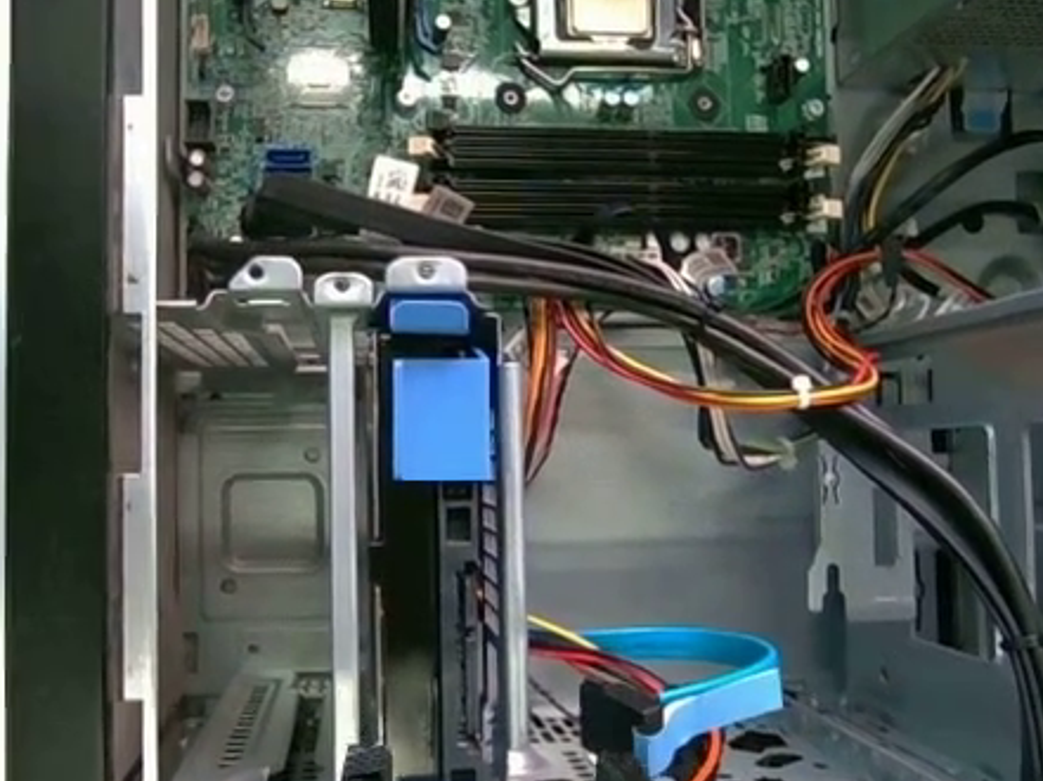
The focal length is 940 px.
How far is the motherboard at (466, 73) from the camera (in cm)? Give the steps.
Real size ~ 24.4 cm
Opposite edges: (185, 73), (826, 73)
Apparent size = 826 - 185 = 641 px
Depth = focal length * real size / apparent size = 940 * 24.4 / 641 = 35.8 cm
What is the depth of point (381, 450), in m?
0.202
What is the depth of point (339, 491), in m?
0.201
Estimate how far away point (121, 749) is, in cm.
18.1
